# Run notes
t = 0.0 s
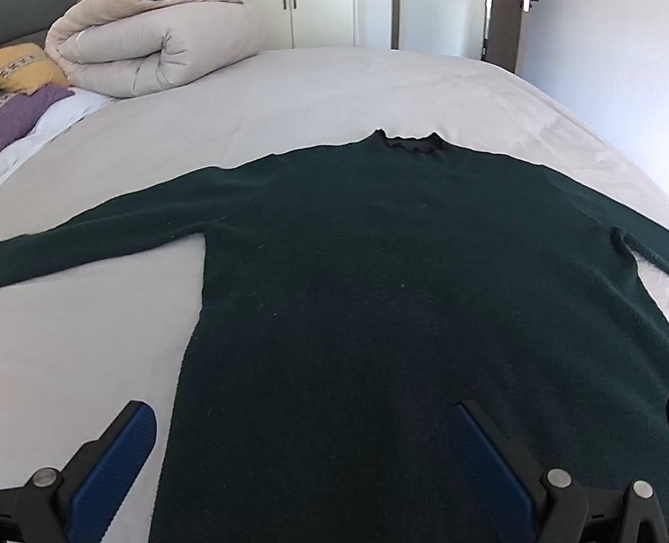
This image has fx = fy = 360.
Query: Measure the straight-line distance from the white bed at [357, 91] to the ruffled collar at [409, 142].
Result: 14.2 in.
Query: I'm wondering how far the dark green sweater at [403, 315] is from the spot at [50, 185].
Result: 27.5 in.
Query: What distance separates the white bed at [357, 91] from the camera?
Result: 30.4 in.
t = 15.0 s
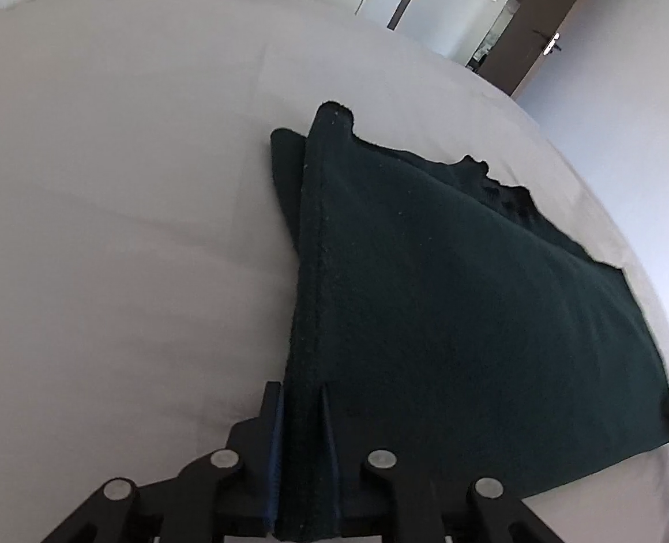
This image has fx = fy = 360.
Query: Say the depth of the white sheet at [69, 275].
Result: 5.2 in.
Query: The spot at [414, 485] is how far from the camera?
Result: 2.6 in.
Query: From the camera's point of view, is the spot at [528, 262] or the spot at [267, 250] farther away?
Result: The spot at [528, 262].
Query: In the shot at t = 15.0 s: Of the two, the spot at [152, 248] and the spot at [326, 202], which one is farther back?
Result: The spot at [326, 202].
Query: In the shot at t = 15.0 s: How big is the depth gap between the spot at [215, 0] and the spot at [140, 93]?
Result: 12.7 in.
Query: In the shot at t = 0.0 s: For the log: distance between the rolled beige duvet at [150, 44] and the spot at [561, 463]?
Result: 55.5 in.
